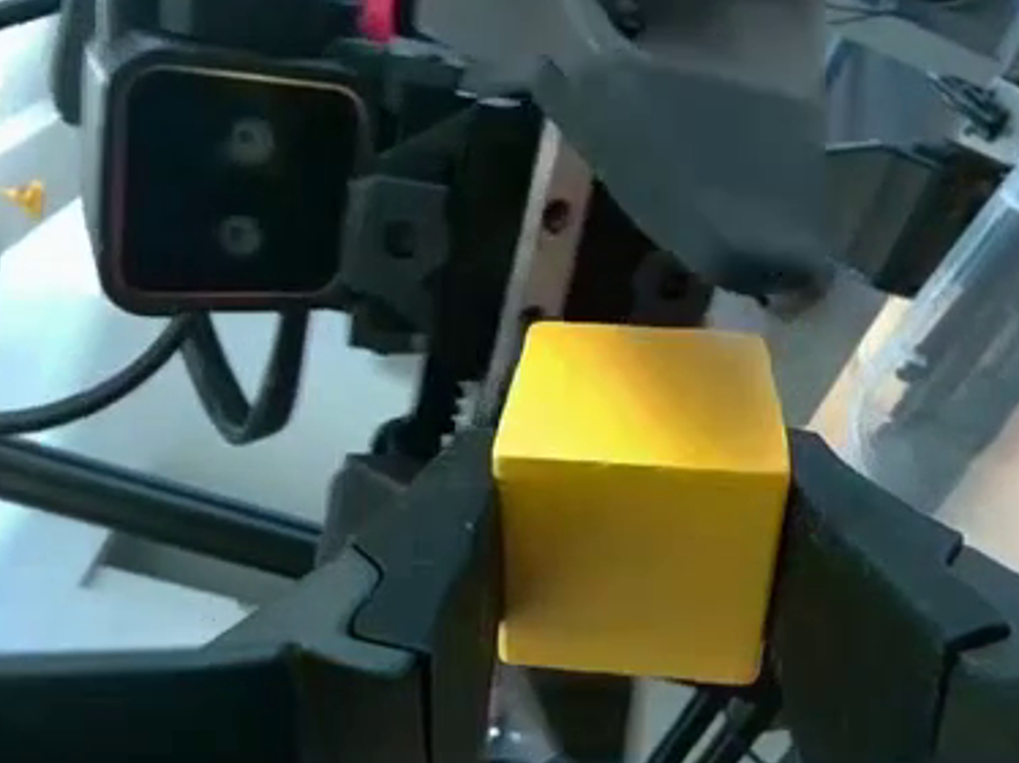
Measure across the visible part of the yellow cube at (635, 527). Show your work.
True span ~ 4.2 cm
Opposite edges: (622, 674), (654, 329)
Span in pixels = sqrt((654 - 622)**2 + (674 - 329)**2) = 346 px
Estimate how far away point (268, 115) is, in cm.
16.0
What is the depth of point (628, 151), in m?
0.102
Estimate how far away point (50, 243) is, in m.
3.109
